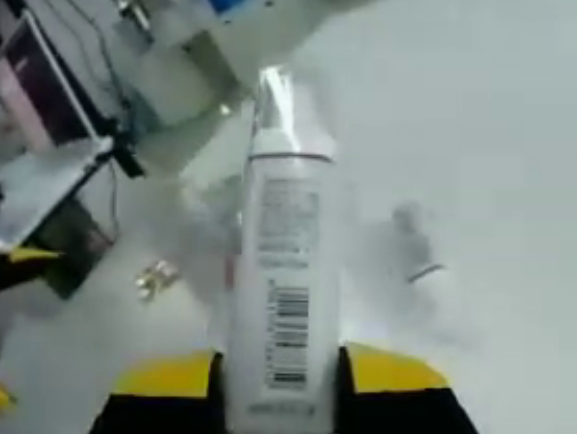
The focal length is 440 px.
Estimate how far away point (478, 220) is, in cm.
32.9
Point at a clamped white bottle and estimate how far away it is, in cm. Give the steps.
Position in the image: (284, 280)
Opposite edges: (237, 255), (337, 260)
Size in pixels = √((337 − 237)² + (260 − 255)²) = 100 px
True size ≈ 2.7 cm
Distance = focal length × true size / size in pixels = 440 × 2.7 / 100 = 11.9 cm
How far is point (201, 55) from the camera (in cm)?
362.4
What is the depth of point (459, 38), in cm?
64.4
